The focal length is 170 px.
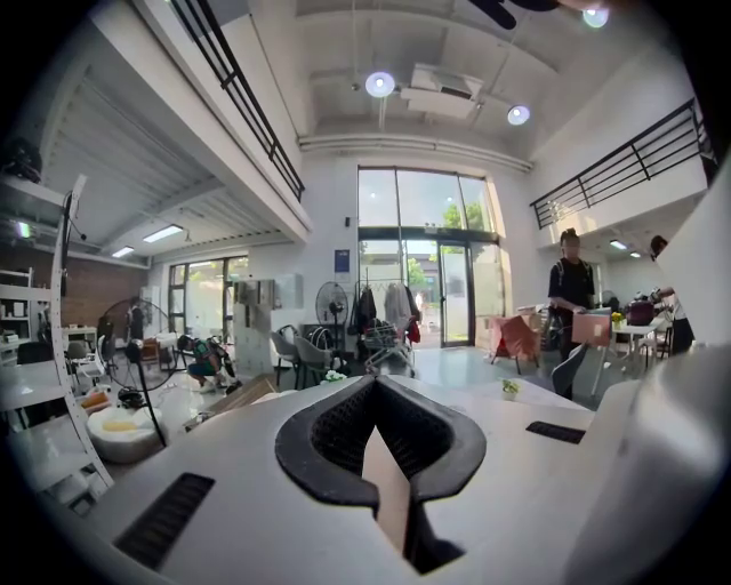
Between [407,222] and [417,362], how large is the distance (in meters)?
3.014

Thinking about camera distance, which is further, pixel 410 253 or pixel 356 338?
pixel 410 253

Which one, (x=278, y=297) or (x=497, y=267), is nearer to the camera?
(x=278, y=297)

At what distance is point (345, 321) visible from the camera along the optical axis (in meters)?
3.349

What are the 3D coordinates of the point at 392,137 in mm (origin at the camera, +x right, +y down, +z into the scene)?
(475, -3504, 3158)

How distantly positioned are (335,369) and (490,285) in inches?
156.28

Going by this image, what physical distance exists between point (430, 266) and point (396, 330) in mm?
1822

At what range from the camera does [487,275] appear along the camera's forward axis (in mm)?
3750

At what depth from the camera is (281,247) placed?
3.423 meters

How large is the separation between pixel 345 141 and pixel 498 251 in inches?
180.24

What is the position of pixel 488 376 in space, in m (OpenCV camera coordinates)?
(1.713, 1.245, 2.114)

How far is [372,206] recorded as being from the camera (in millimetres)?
3777

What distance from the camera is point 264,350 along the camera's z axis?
9.441 ft

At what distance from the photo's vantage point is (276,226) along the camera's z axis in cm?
256.3

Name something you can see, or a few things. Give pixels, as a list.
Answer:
- person (570, 306)

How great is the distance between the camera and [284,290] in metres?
3.052

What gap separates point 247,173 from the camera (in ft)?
4.605

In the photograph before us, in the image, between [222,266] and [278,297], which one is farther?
[222,266]
